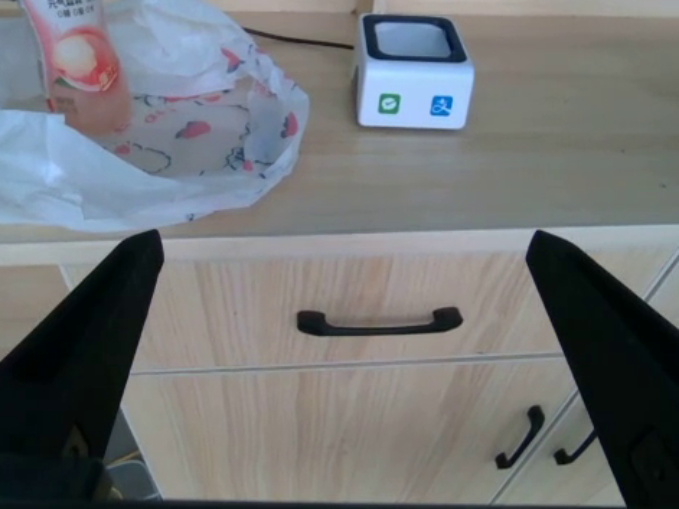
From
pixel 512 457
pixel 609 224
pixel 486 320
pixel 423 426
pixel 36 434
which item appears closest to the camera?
pixel 36 434

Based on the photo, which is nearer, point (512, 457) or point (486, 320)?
point (486, 320)

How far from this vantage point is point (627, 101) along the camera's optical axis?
0.507 meters

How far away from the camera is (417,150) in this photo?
0.406m

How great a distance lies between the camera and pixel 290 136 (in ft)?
1.134

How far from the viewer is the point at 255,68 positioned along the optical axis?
0.414 meters

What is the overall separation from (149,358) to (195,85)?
0.256 meters

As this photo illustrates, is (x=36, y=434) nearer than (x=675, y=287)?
Yes

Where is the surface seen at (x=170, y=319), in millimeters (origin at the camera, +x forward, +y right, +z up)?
(356, -129, -51)

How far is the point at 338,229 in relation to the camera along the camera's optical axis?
321 millimetres

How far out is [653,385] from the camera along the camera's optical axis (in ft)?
0.271

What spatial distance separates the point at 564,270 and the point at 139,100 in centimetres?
43.8

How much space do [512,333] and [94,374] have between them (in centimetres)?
38.5

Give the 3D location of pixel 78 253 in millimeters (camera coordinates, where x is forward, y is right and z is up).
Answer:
(300, -170, 0)

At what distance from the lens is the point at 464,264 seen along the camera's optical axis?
351 millimetres

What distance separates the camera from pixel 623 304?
98mm

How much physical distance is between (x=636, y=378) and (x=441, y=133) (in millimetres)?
370

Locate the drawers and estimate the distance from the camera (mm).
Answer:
[229, 320], 363 mm
